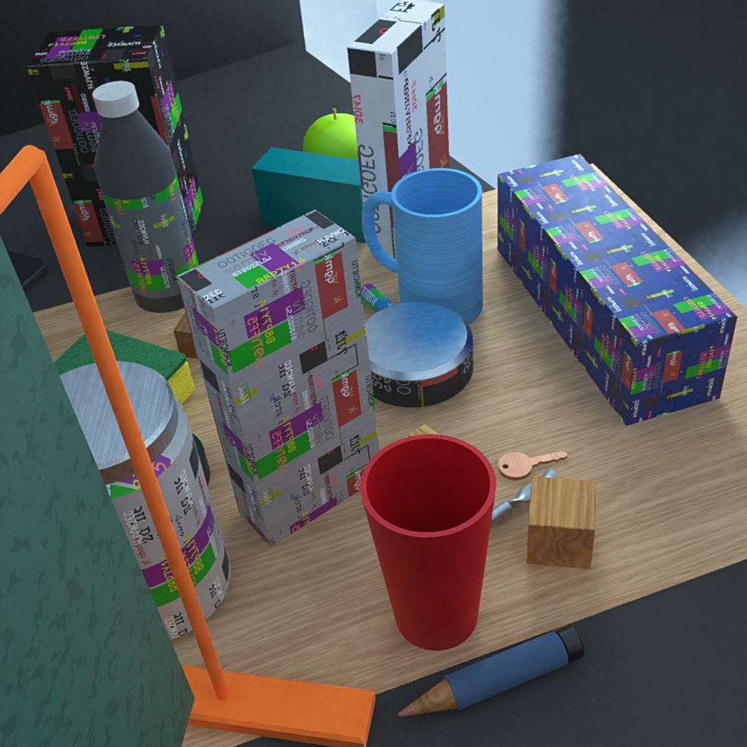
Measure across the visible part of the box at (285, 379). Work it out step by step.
True size ≈ 9.5 cm
Endpoints: (209, 400), (368, 358)
Size in pixels = sqrt((368 - 209)^2 + (400 - 358)^2) = 164 px
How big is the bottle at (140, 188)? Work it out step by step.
True size ≈ 18.4 cm
Endpoints: (109, 83), (177, 309)
Size in pixels = sqrt((177 - 109)^2 + (309 - 83)^2) = 236 px
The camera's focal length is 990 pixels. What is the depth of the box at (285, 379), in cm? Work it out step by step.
Depth = focal length * true size / size in pixels = 990 * 9.5 / 164 = 57.3 cm
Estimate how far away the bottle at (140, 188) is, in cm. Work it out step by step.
Depth = focal length * true size / size in pixels = 990 * 18.4 / 236 = 77.2 cm
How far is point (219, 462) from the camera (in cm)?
67.3
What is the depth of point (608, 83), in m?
1.016
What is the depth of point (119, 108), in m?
0.696
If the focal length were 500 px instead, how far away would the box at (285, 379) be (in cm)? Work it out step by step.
Depth = focal length * true size / size in pixels = 500 * 9.5 / 164 = 29.0 cm
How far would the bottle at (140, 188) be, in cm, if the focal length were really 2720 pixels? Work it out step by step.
Depth = focal length * true size / size in pixels = 2720 * 18.4 / 236 = 212.1 cm
